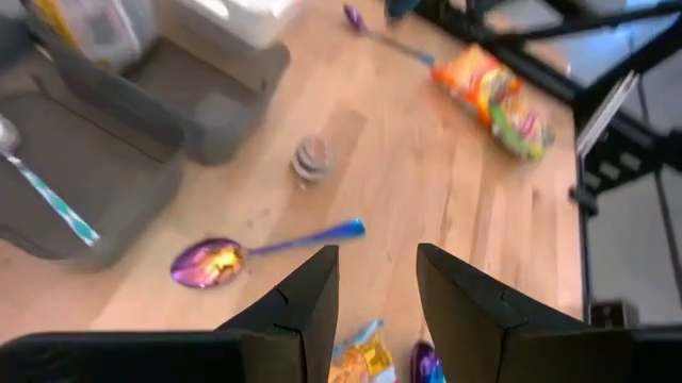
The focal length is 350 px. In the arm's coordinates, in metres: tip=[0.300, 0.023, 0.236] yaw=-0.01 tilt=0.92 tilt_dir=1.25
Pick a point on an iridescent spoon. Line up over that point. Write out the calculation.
Iridescent spoon: pixel (207, 266)
Where the gripper would land: (256, 339)
Gap right in the image ≈ -0.053 m
Gap up in the image ≈ 0.059 m
Image right, in the arm's axes = (cos(yaw), sin(yaw)) = (cos(-0.01), sin(-0.01)) = (1.000, -0.010)
Image up, in the arm's axes = (-sin(yaw), cos(yaw)) = (0.010, 1.000)
Move = gap right × image right + gap up × image up = -0.053 × (1.000, -0.010) + 0.059 × (0.010, 1.000) = (-0.052, 0.060) m
Goal = tip + move = (0.300, 0.023) + (-0.052, 0.060) = (0.248, 0.083) m
Length of the move = √((-0.052)² + 0.060²) = 0.079 m
Lined up before the move (within 0.02 m)? 0.079 ≥ 0.02, so no
